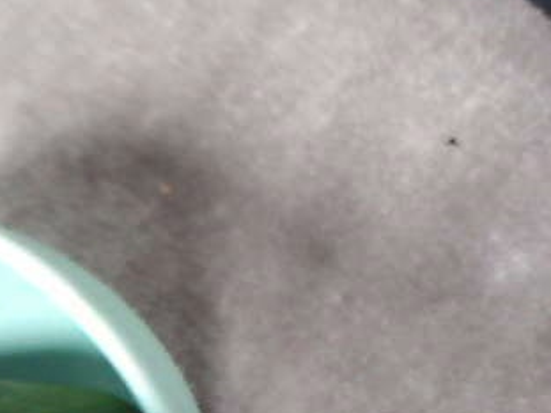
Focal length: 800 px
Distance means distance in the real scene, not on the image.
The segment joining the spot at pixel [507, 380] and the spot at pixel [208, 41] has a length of 8.7 centimetres.
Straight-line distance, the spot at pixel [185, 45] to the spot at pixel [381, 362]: 7.4 centimetres.
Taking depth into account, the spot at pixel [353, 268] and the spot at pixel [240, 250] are 2.3 centimetres apart.
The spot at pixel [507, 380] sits 15.2 centimetres from the camera.
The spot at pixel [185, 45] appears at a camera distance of 16.2 centimetres.
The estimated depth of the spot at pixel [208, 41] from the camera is 16.1 centimetres.
